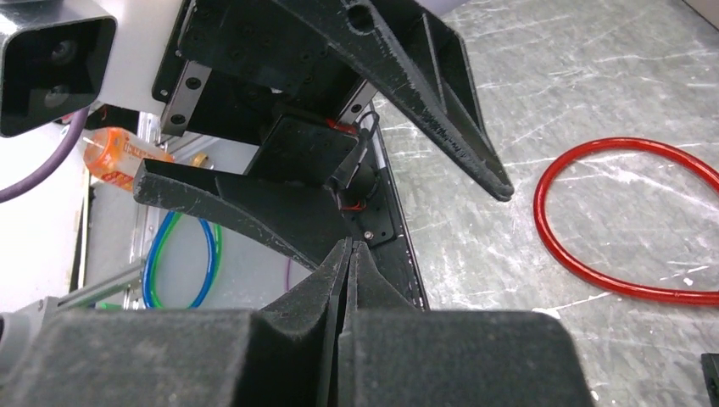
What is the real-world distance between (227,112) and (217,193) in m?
0.040

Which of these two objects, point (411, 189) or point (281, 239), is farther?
point (411, 189)

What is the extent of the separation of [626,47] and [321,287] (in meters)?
0.557

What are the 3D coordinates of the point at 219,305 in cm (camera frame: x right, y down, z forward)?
(-24.0, 17.0, 60.0)

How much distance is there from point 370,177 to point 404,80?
16.21 inches

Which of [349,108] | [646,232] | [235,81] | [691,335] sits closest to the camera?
[235,81]

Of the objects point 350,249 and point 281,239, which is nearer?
point 350,249

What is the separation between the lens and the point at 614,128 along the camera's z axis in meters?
0.438

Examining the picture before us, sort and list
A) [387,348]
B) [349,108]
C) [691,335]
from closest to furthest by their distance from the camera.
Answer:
1. [387,348]
2. [349,108]
3. [691,335]

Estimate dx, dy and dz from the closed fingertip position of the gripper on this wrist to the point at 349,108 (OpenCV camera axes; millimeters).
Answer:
(-3, -67, 41)

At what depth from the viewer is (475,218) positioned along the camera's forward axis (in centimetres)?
47.1

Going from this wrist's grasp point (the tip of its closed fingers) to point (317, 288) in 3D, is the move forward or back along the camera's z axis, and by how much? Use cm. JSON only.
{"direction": "back", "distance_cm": 5.7}

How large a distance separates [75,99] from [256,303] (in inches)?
18.78

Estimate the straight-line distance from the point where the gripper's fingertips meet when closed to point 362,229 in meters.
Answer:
0.382

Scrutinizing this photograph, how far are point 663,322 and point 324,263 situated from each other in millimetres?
393

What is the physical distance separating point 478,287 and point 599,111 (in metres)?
0.266

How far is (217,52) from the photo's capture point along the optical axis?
135 millimetres

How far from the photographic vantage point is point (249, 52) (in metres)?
0.141

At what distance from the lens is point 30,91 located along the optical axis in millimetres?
118

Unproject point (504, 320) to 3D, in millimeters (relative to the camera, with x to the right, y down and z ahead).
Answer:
(12, 11, 33)

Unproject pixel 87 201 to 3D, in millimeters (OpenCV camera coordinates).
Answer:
(-711, -1, 930)

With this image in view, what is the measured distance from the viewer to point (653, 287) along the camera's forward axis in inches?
14.26

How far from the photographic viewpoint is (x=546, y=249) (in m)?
0.419

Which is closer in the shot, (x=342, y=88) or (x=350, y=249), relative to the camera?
(x=350, y=249)

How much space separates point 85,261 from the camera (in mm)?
836

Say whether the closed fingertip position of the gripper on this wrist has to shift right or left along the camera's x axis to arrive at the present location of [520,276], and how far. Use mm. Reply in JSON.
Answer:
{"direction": "right", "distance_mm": 182}

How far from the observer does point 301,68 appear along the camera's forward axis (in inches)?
6.05
